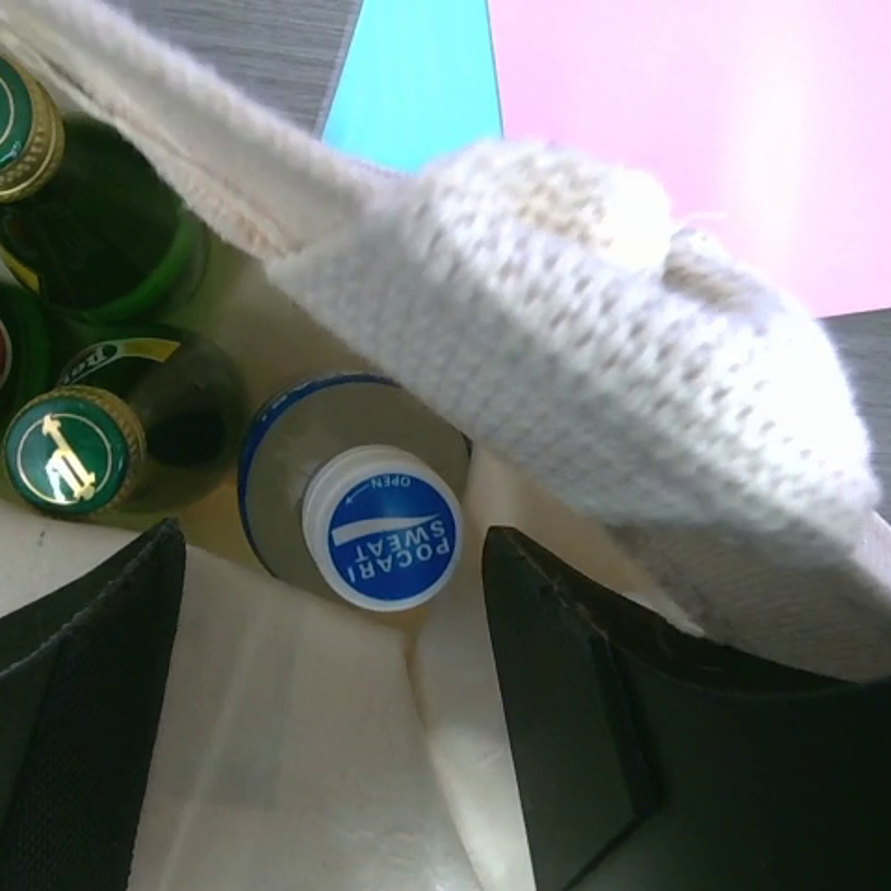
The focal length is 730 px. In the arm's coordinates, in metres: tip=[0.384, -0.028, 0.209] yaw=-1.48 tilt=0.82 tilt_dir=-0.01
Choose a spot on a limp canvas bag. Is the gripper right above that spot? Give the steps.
Limp canvas bag: pixel (654, 403)
Going straight down, the gripper lands at: (298, 465)
Gap right in the picture ≈ 0.028 m
Gap up in the picture ≈ 0.028 m
Picture right, in the arm's axes = (cos(yaw), sin(yaw)) = (cos(-1.48), sin(-1.48)) = (0.091, -0.996)
Picture up, in the arm's axes = (-sin(yaw), cos(yaw)) = (0.996, 0.091)
Move = gap right × picture right + gap up × picture up = 0.028 × (0.091, -0.996) + 0.028 × (0.996, 0.091) = (0.030, -0.025) m
Target = tip + move = (0.384, -0.028) + (0.030, -0.025) = (0.414, -0.053) m
Length of the move = √(0.030² + (-0.025)²) = 0.039 m
Lined up (within 0.02 m)? 0.039 ≥ 0.02, so no
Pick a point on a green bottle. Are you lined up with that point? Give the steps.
Green bottle: pixel (91, 231)
Going straight down, the gripper lands at: (298, 465)
Gap right in the picture ≈ -0.062 m
Gap up in the picture ≈ 0.074 m
Picture right, in the arm's axes = (cos(yaw), sin(yaw)) = (cos(-1.48), sin(-1.48)) = (0.091, -0.996)
Picture up, in the arm's axes = (-sin(yaw), cos(yaw)) = (0.996, 0.091)
Move = gap right × picture right + gap up × picture up = -0.062 × (0.091, -0.996) + 0.074 × (0.996, 0.091) = (0.068, 0.068) m
Target = tip + move = (0.384, -0.028) + (0.068, 0.068) = (0.452, 0.040) m
Length of the move = √(0.068² + 0.068²) = 0.096 m
Lined up (within 0.02 m)? 0.096 ≥ 0.02, so no
